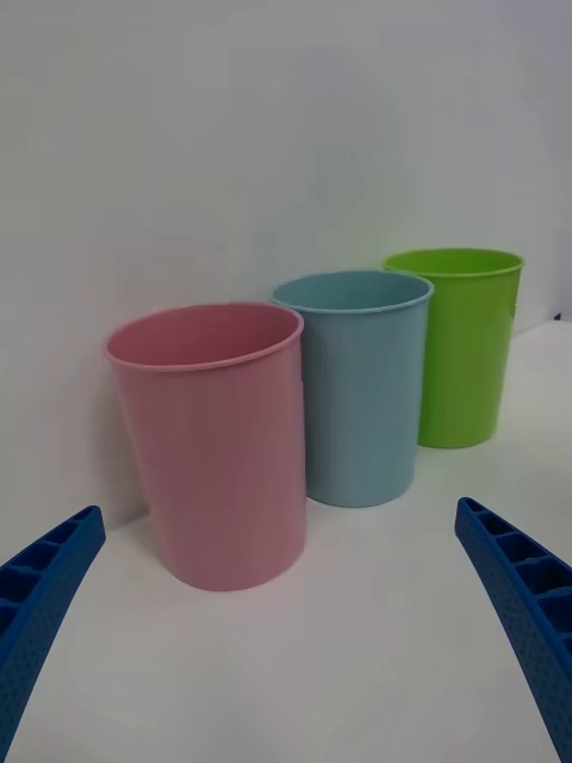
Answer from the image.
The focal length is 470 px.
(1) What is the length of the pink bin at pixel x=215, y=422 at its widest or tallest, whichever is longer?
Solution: Estimated 26.4 cm.
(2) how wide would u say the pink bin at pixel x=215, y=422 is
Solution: About 14.4 cm, judging by the image.
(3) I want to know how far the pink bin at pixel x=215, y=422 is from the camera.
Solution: About 34.2 cm from the camera.
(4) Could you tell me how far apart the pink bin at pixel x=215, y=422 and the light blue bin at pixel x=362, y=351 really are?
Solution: About 15.9 cm.
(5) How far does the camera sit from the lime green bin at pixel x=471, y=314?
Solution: About 51.6 cm from the camera.
